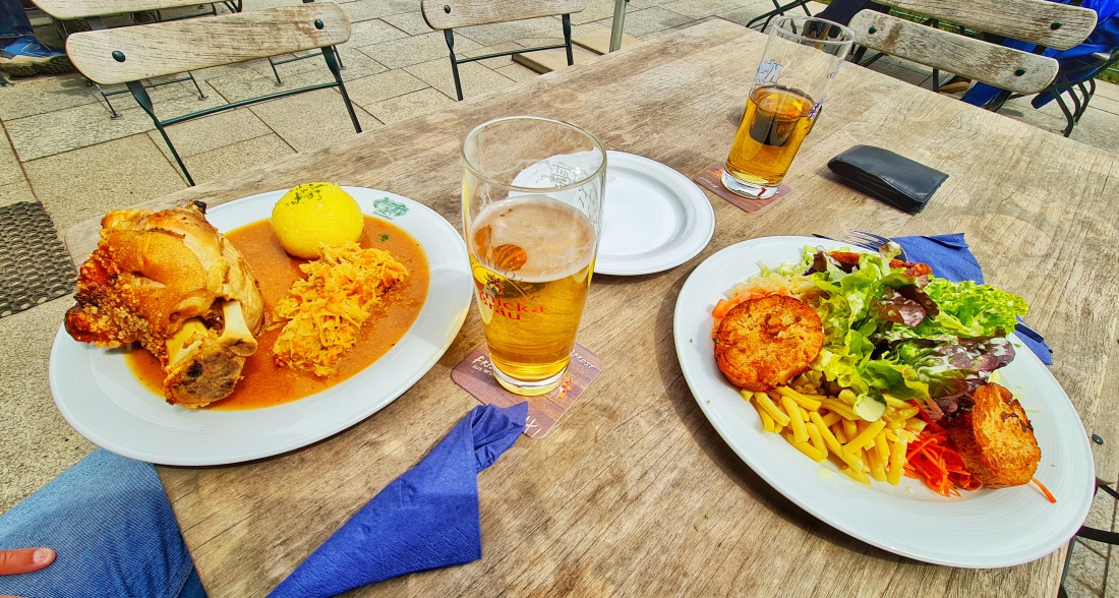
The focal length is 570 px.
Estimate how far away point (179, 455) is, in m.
0.333
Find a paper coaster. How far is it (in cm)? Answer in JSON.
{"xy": [536, 405], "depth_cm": 40.1}
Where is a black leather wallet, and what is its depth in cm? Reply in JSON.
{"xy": [887, 177], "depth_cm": 60.6}
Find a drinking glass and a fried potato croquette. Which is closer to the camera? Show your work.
Drinking glass: pixel (532, 241), depth: about 33.3 cm
Fried potato croquette: pixel (768, 341), depth: about 39.0 cm
Compare the depths: 33.3 < 39.0
Answer: drinking glass
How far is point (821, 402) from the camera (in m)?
0.385
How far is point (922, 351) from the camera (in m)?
0.377
